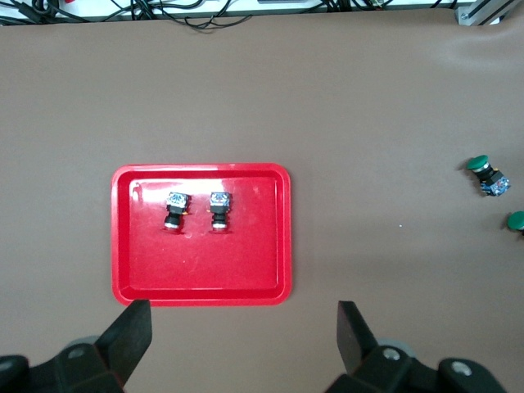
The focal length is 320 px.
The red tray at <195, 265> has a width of 33 centimetres.
